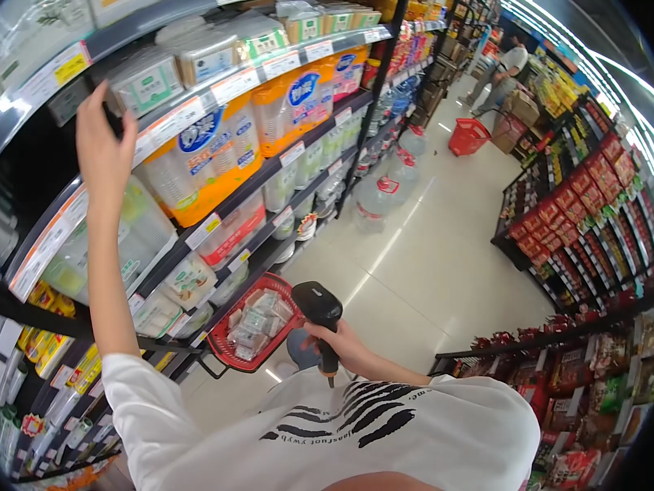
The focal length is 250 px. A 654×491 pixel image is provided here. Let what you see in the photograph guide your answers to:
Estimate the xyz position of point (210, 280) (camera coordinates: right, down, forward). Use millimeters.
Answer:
(-359, 109, 715)

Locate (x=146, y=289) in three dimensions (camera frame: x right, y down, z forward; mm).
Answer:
(-407, 103, 455)

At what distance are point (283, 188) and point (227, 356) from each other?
0.78 metres

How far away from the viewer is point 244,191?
602mm

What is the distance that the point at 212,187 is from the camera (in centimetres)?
50.4

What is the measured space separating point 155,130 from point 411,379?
56.3 centimetres

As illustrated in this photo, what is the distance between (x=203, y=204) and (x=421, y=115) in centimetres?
198.4

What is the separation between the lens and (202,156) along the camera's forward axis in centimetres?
40.9

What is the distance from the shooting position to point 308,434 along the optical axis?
263mm

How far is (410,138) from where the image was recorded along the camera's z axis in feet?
6.30

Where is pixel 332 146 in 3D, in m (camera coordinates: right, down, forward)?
(0.028, -0.399, 0.965)

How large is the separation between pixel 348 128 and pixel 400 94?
645mm

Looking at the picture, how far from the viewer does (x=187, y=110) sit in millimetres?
294

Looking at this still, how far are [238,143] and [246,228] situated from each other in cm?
32.5

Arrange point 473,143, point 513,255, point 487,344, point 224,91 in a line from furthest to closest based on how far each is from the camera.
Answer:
point 473,143 → point 513,255 → point 487,344 → point 224,91

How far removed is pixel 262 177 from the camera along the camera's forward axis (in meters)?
0.63

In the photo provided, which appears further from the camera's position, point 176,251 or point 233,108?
point 176,251

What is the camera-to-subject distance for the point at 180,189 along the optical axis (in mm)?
426

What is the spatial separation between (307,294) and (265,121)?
0.41 m

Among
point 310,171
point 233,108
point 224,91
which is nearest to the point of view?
point 224,91

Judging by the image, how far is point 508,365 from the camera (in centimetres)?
91.4

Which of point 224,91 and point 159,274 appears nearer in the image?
point 224,91

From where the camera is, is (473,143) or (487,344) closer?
(487,344)
